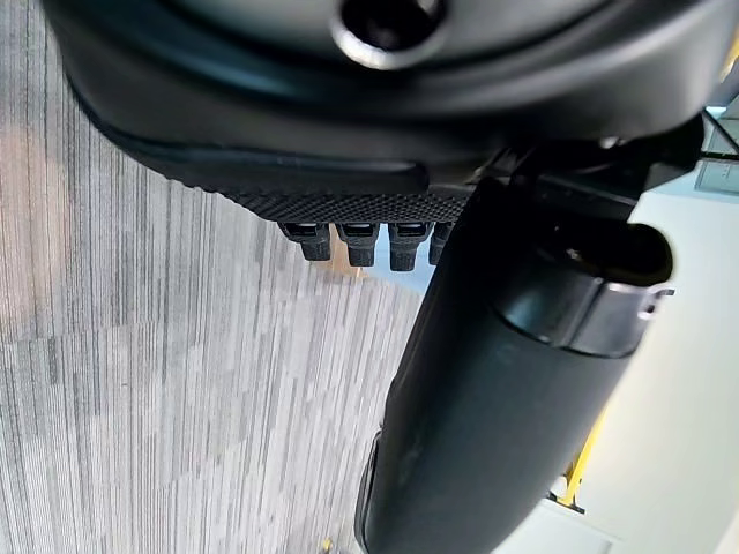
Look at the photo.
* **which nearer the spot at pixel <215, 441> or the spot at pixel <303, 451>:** The spot at pixel <215, 441>
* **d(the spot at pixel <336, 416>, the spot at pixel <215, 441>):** 72.1 cm
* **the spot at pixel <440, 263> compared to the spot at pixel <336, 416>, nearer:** The spot at pixel <440, 263>
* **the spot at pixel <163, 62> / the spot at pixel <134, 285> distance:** 80.6 cm
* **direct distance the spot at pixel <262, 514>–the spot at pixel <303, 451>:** 25.1 cm
